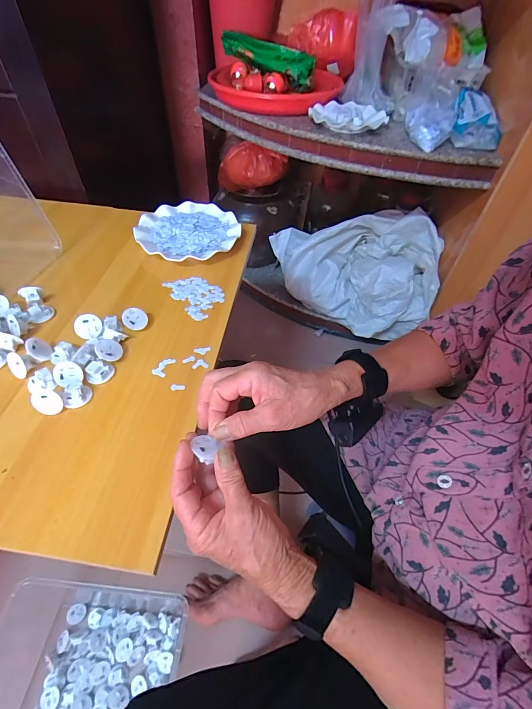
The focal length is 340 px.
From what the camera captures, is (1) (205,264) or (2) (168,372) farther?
(1) (205,264)

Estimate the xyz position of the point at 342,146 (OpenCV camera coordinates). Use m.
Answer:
(0.170, -0.464, 0.764)

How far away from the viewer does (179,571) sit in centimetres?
70.3

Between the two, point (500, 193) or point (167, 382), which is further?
point (500, 193)

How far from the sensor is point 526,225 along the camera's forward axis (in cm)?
79.6

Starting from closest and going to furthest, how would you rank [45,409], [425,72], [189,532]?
[189,532] < [45,409] < [425,72]

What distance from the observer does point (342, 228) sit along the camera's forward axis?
1.024 metres

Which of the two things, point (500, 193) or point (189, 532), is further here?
point (500, 193)

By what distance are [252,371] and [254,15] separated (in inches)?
43.89

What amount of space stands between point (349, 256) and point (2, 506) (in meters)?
1.027

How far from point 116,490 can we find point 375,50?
101.1 cm

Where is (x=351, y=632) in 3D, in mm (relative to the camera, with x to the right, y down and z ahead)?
(68, 223, 274)

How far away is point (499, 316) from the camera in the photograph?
1.107 ft

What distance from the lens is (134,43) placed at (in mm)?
913

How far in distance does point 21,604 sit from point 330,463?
658 millimetres

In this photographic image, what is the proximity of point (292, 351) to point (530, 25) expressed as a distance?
94.1cm

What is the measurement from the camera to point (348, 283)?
103.5 cm

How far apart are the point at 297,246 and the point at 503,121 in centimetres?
56.3

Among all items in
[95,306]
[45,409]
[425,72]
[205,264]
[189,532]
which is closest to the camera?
[189,532]

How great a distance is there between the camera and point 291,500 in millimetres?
814

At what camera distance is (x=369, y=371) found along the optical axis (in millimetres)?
354

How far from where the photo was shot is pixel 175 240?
23.62 inches

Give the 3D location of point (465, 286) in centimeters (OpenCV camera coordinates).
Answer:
(53.7, -18.3, 92.2)
